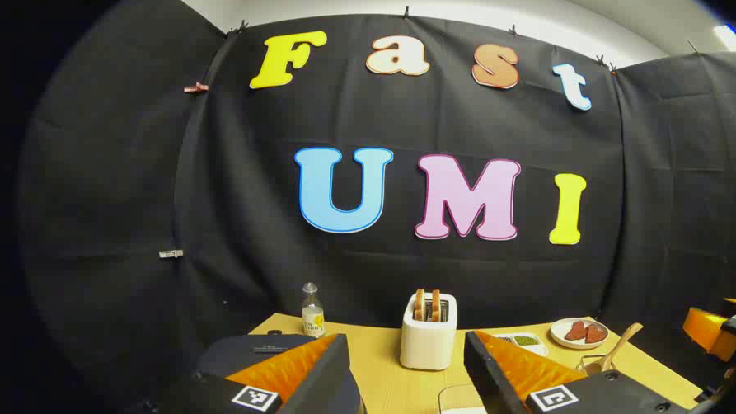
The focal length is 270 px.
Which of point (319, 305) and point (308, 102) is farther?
point (308, 102)

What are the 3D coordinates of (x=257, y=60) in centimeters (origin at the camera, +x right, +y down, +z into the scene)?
(-52.1, -72.8, 92.8)

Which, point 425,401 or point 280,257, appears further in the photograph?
point 280,257

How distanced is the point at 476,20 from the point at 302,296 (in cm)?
142.3

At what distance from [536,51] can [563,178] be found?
64.3cm

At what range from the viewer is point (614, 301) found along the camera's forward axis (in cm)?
64.2

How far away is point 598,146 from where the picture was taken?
0.70 m

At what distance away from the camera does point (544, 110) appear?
0.73 m

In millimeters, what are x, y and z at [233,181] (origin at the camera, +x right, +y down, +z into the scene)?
(-509, -108, 896)

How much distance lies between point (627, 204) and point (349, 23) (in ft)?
4.74

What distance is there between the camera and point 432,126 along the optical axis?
31.20 inches

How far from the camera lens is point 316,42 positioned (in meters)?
0.88

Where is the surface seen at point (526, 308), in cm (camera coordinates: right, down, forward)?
(51.5, 38.9, 69.9)

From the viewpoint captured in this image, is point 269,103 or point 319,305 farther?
point 269,103

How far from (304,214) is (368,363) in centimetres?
54.0

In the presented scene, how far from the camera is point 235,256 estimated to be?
2.913 feet

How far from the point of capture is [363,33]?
85.3 cm

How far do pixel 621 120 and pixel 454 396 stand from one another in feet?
4.32

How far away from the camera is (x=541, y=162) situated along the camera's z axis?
0.73 m

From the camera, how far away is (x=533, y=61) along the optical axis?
74.7 centimetres

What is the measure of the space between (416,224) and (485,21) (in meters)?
1.03
